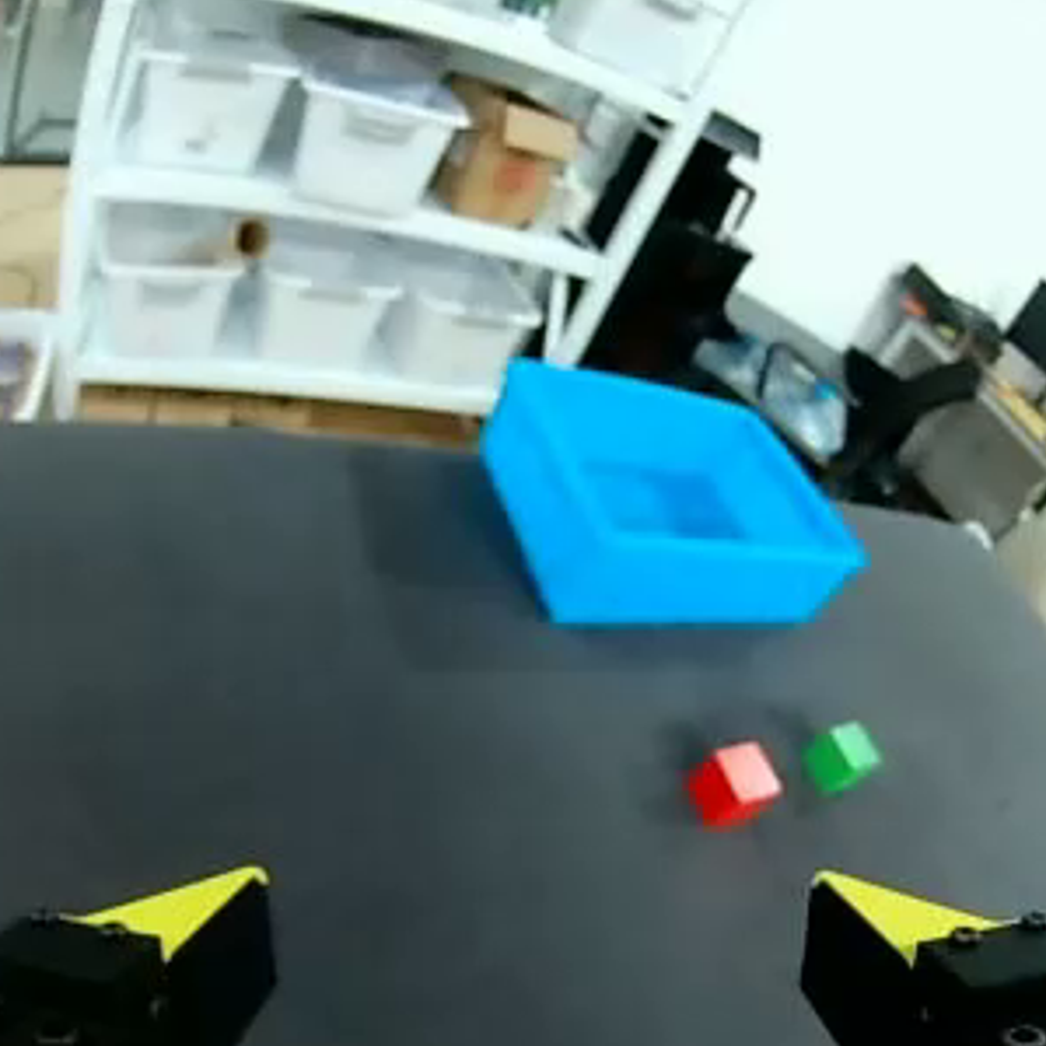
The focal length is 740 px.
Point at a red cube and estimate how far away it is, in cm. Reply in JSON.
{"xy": [736, 785], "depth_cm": 34.7}
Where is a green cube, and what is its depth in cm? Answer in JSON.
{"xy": [844, 753], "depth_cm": 39.9}
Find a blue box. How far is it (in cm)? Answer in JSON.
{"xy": [659, 505], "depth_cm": 54.1}
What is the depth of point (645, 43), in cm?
111.4
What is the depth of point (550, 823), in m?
0.32
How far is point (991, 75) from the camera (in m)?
1.65
